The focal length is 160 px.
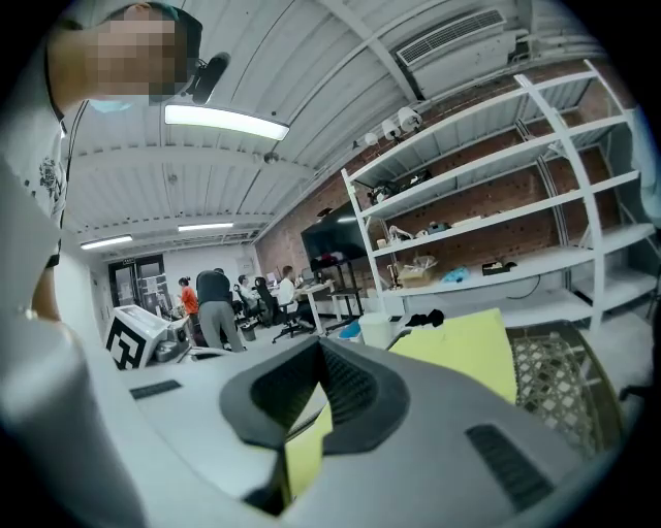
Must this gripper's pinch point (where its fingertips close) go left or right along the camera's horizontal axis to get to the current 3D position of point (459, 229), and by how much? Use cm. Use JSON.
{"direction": "right", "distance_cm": 102.2}

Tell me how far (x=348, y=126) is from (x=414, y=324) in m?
2.695

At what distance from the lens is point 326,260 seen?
2273mm

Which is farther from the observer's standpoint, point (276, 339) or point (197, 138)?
point (276, 339)

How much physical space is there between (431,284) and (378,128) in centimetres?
203.3

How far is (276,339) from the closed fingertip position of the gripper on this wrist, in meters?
2.745

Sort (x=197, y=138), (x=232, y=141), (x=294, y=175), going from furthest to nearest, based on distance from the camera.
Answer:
(x=294, y=175) → (x=232, y=141) → (x=197, y=138)

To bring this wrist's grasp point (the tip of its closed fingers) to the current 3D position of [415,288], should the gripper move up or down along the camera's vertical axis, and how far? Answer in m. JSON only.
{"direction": "down", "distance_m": 0.171}

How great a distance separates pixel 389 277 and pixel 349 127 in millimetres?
2265

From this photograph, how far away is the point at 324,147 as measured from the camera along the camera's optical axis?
2.182 metres

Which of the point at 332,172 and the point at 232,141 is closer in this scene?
the point at 232,141

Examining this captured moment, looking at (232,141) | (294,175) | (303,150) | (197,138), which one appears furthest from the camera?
(294,175)

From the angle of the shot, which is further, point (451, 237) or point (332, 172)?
point (332, 172)

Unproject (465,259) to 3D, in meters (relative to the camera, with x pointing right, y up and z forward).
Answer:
(1.572, 0.041, 1.337)

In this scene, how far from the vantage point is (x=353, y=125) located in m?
1.790

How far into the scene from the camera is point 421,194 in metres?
1.229

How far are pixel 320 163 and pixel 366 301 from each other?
100.83 inches

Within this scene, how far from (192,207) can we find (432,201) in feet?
12.986

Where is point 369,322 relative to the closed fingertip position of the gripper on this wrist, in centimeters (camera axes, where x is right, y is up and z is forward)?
(47.5, -52.1, 130.9)

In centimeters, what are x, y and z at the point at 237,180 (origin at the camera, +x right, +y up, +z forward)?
(-144.9, 142.8, 232.5)

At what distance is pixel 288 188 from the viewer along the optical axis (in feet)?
10.240

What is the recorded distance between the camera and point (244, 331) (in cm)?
264.9

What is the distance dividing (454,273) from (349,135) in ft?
7.804

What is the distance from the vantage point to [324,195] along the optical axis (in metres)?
2.637

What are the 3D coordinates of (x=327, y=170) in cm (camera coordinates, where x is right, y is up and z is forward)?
(11.5, 150.1, 229.9)

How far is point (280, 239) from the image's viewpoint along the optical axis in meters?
3.943

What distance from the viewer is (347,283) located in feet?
8.373
